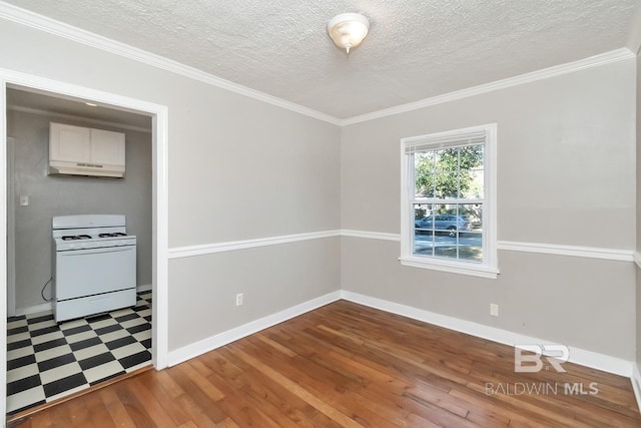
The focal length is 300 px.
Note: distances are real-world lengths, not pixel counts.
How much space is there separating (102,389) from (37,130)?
3.16 metres

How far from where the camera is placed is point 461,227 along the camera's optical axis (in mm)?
3146

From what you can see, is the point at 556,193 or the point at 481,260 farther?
the point at 481,260

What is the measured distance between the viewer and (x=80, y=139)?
11.7 ft

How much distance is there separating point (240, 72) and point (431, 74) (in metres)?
1.66

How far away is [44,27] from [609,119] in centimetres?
398

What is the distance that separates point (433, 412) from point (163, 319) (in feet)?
6.82

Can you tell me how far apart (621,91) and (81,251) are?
5263mm

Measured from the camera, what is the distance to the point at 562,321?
252 cm

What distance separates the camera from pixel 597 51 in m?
2.22

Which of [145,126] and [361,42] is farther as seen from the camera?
[145,126]

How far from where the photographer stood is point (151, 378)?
2.25 meters

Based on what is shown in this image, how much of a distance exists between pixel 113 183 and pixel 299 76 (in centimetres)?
317

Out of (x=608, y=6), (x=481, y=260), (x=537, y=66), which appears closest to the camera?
(x=608, y=6)

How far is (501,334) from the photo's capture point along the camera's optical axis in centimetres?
281

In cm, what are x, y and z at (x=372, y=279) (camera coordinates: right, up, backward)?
(66, -83, -379)

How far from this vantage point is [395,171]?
3549 mm

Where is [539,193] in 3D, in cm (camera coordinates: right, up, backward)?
(191, 18, -261)

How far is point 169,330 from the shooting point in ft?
7.99

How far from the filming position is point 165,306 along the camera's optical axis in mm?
2408

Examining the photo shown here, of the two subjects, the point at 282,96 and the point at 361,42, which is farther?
the point at 282,96

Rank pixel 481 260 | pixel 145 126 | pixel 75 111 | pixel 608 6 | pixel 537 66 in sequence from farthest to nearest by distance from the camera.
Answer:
pixel 145 126
pixel 75 111
pixel 481 260
pixel 537 66
pixel 608 6

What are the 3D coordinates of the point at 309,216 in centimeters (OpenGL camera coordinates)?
(-13, -2, -370)
